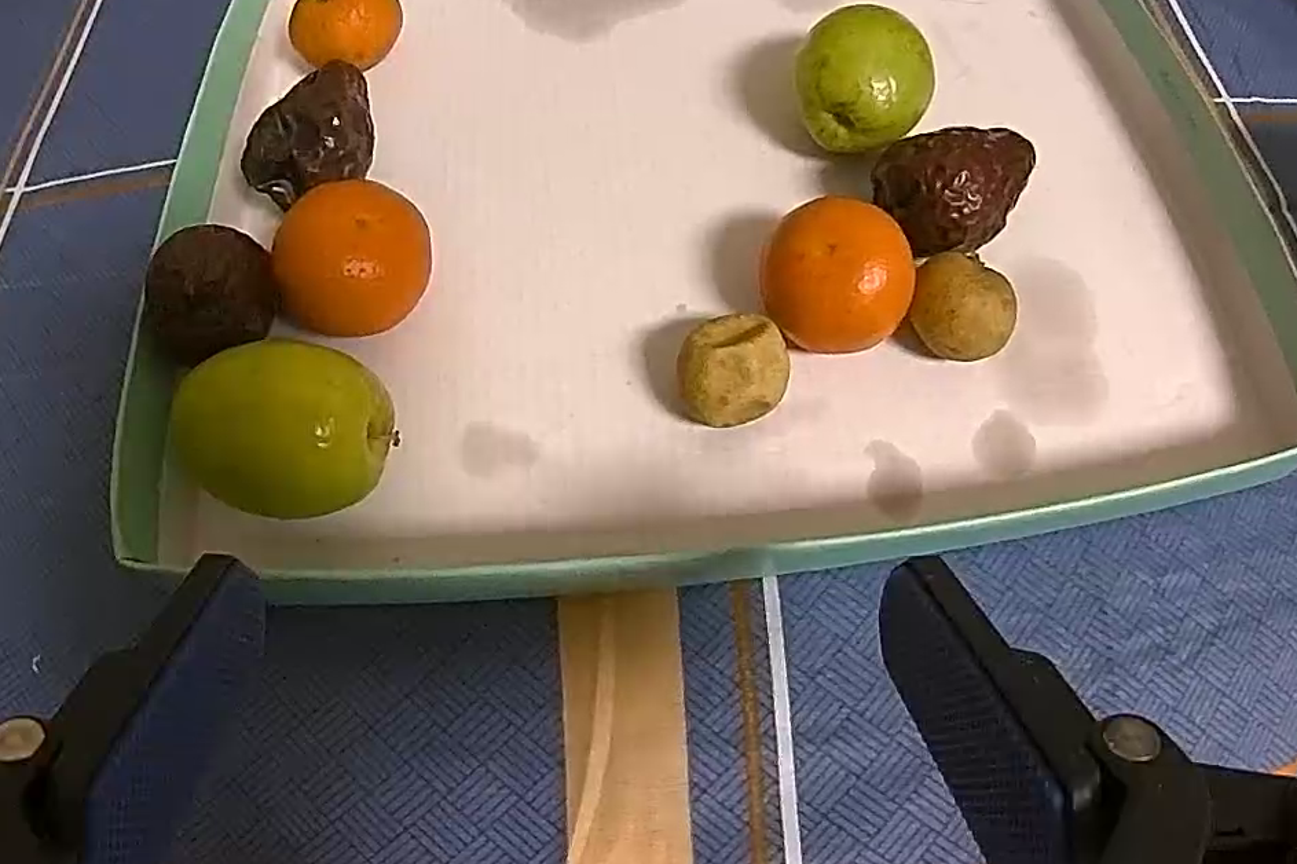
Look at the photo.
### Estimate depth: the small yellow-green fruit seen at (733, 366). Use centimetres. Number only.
17.2

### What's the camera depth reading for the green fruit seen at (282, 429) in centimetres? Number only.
16.1

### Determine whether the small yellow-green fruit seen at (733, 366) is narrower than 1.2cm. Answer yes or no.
No

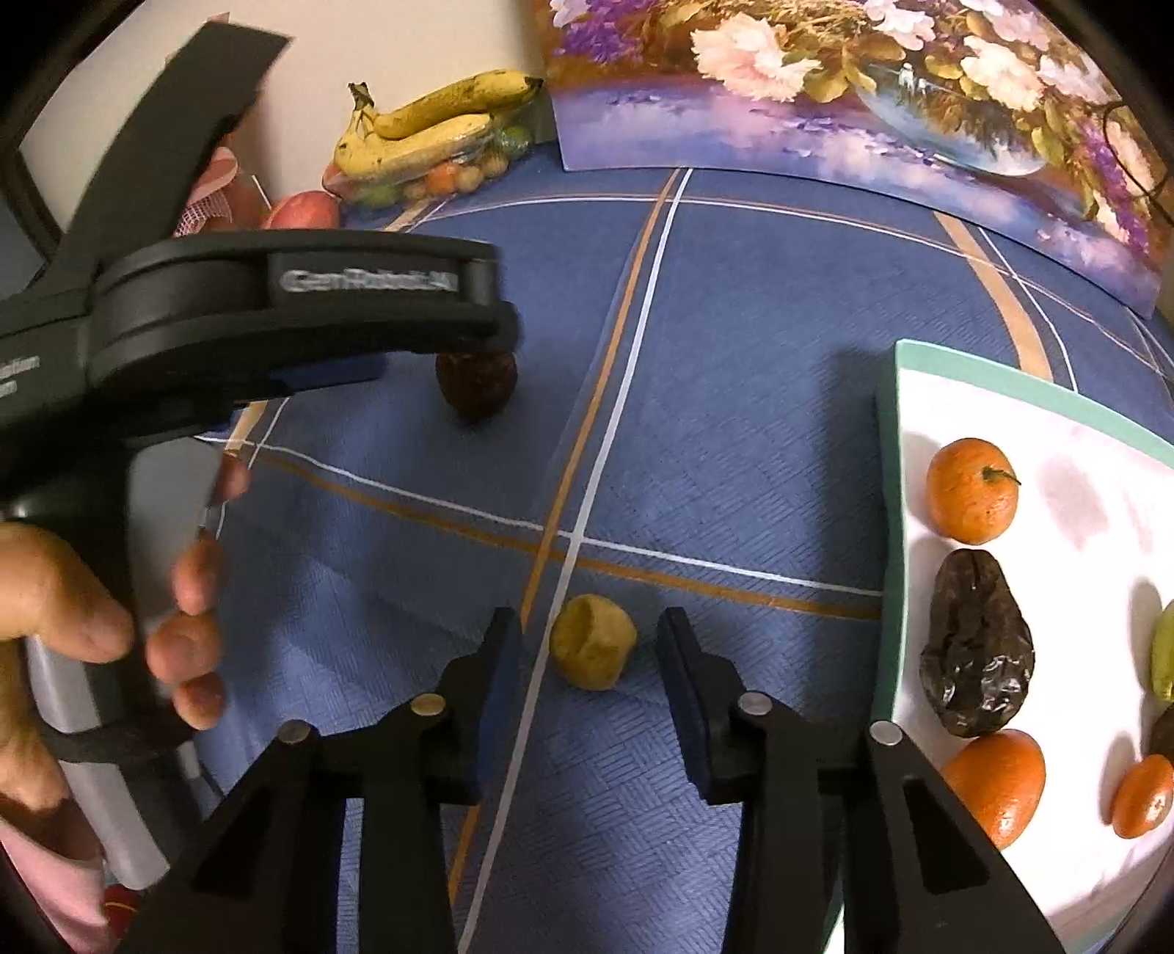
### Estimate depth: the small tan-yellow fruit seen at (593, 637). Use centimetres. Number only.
11.1

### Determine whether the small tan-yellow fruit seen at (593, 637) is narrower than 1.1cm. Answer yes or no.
No

